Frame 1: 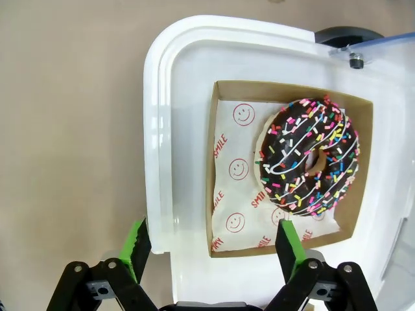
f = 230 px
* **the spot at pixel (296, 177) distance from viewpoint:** 6.2 inches
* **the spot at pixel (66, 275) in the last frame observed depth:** 3.4 inches
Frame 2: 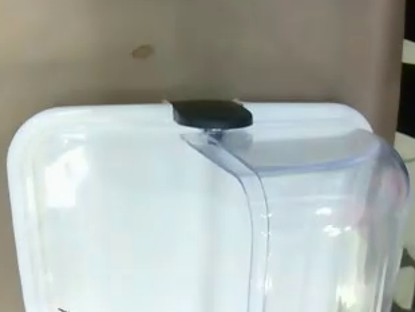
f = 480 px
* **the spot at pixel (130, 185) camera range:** 15.3 inches
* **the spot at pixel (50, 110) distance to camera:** 13.4 inches
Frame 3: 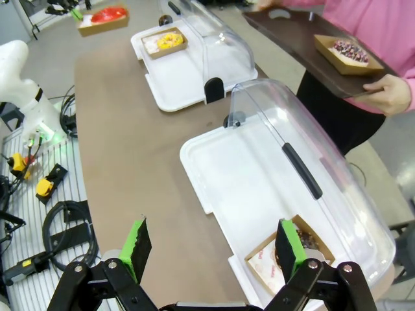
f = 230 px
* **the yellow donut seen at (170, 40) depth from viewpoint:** 29.2 inches
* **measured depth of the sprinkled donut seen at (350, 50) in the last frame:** 13.8 inches
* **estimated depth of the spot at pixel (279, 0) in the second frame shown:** 15.3 inches
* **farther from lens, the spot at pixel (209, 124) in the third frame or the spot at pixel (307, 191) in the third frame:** the spot at pixel (209, 124) in the third frame
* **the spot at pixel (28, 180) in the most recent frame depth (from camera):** 28.2 inches
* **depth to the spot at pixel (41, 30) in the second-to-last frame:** 13.8 inches
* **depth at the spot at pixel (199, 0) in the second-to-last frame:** 14.7 inches
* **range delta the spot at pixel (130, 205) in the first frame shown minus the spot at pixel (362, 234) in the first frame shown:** -1.6 inches
